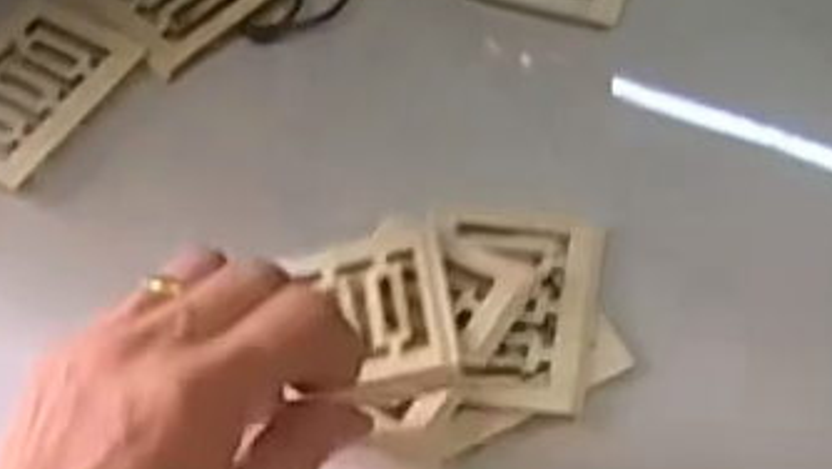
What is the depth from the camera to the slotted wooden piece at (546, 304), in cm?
51.1
